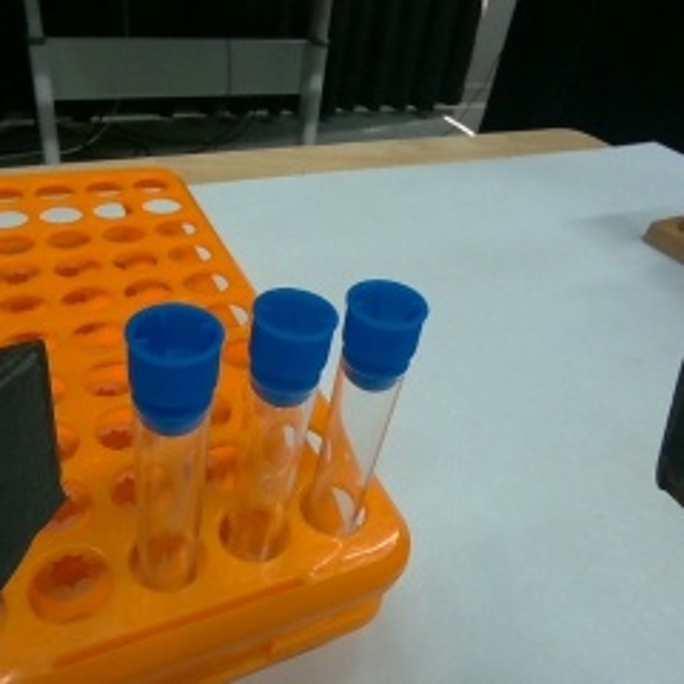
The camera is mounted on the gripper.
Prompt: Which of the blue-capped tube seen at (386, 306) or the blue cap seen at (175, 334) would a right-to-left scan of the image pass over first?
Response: the blue-capped tube

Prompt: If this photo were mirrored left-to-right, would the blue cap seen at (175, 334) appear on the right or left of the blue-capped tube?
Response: right

